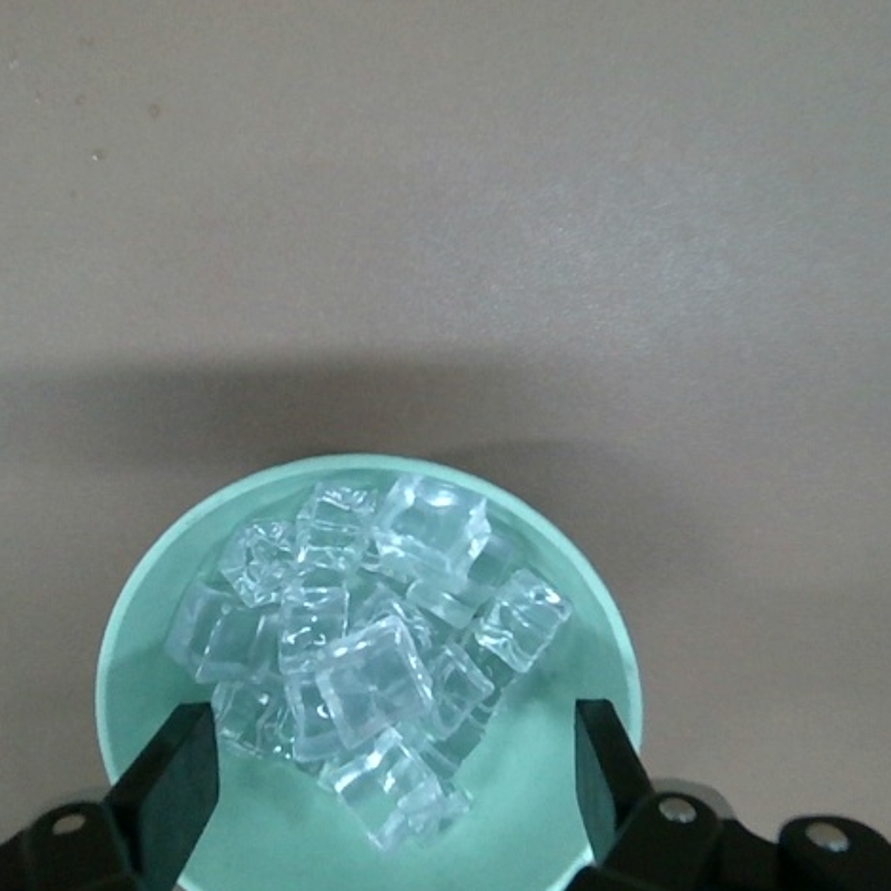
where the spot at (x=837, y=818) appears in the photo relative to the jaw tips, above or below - below
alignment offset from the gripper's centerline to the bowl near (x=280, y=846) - left 0.036 m, down 0.058 m
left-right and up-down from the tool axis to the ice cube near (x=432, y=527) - right 0.008 m, up 0.038 m
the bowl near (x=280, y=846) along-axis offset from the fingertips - 0.043 m
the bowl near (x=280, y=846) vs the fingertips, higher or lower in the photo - lower
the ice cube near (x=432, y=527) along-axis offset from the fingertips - 0.034 m
